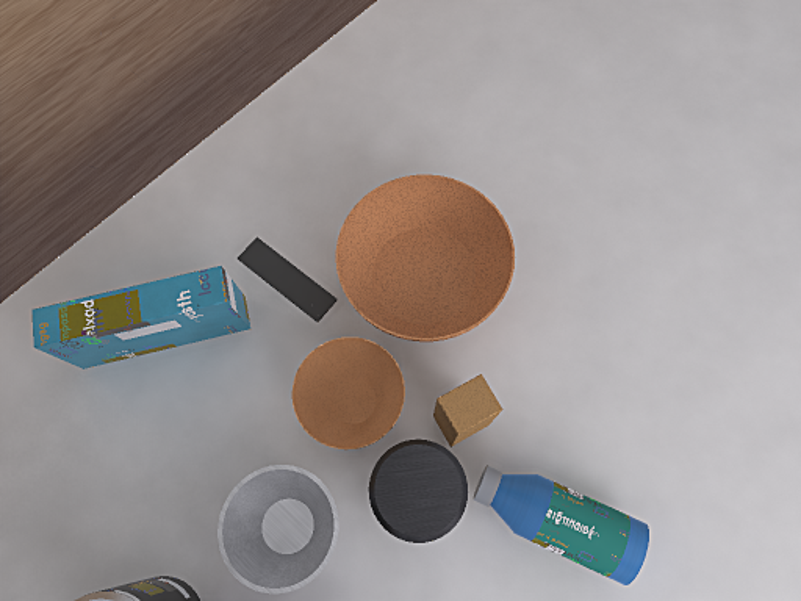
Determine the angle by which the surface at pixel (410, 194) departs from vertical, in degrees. 24
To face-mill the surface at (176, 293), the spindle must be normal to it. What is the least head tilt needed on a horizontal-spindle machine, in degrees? 90
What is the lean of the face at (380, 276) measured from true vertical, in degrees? 88
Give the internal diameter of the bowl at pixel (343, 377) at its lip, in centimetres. 9
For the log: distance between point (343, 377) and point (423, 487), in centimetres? 17
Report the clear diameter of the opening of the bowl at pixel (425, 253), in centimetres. 15
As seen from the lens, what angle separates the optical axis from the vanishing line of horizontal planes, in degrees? 71
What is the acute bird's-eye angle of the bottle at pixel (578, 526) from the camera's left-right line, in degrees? 24
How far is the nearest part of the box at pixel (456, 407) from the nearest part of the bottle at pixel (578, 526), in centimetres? 3
